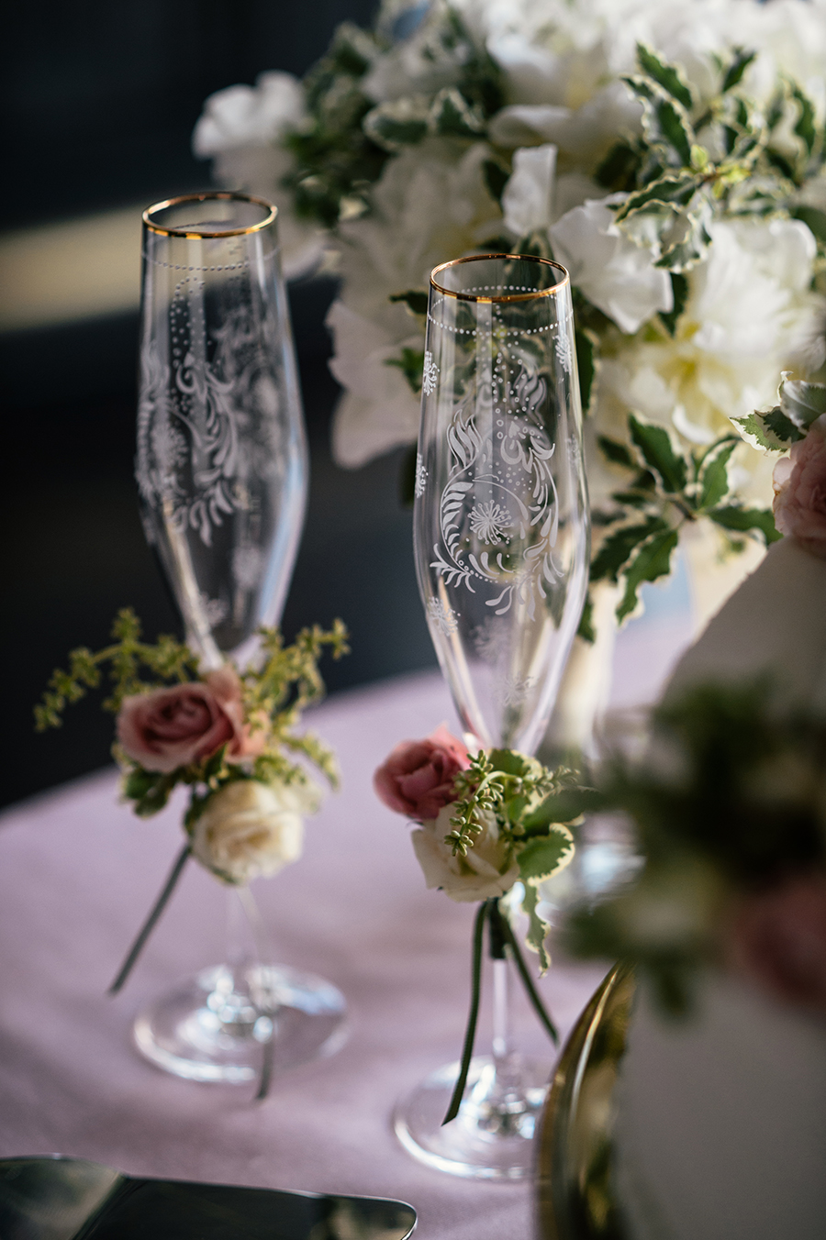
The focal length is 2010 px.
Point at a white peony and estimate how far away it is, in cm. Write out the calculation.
Location: (392, 264)
Edges: (340, 462), (444, 143)
Apparent size = √((444 − 340)² + (462 − 143)²) = 336 px
Real size ≈ 10.4 cm
Distance from the camera = focal length × real size / apparent size = 2010 × 10.4 / 336 = 62.2 cm
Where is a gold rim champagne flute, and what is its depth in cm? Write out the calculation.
Location: (495, 595)
Edges: (483, 1172), (507, 254)
Apparent size = √((507 − 483)² + (1172 − 254)²) = 918 px
Real size ≈ 23.9 cm
Distance from the camera = focal length × real size / apparent size = 2010 × 23.9 / 918 = 52.3 cm
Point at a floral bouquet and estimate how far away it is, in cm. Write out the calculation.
Location: (485, 845)
Edges: (444, 729), (455, 1112)
Apparent size = √((455 − 444)² + (1112 − 729)²) = 383 px
Real size ≈ 10.2 cm
Distance from the camera = focal length × real size / apparent size = 2010 × 10.2 / 383 = 53.5 cm
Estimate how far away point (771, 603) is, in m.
0.449
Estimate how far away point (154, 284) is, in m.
0.582
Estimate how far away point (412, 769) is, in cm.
54.9
